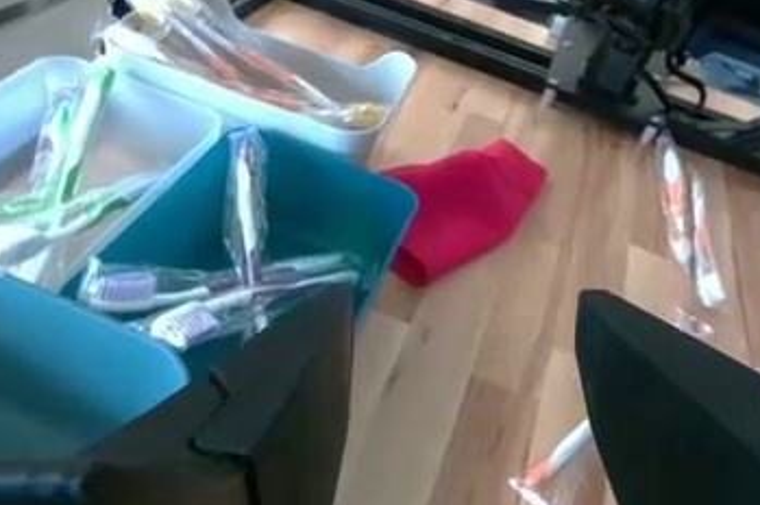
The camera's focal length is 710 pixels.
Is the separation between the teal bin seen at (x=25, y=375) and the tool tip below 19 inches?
yes
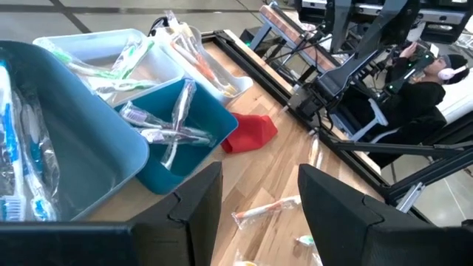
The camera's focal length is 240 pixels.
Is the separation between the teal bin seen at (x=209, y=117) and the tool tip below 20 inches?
yes
